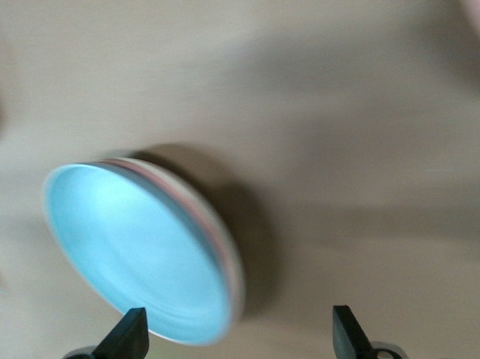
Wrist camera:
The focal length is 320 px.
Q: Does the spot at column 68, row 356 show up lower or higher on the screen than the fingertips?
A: Lower
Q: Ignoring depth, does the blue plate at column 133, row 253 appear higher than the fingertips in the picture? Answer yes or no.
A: Yes
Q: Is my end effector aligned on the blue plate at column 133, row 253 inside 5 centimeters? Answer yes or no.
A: No
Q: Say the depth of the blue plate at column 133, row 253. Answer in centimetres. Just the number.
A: 31.9
